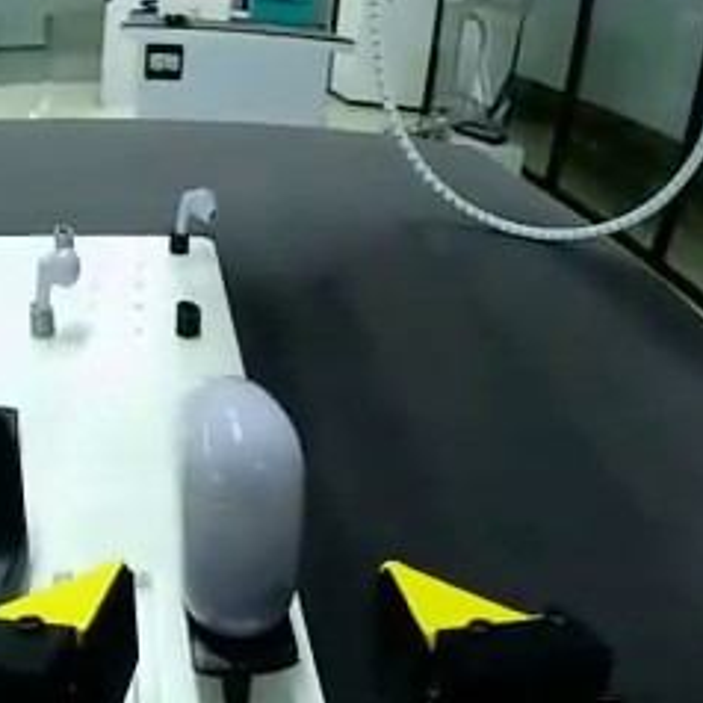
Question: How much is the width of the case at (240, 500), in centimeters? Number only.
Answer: 2.0

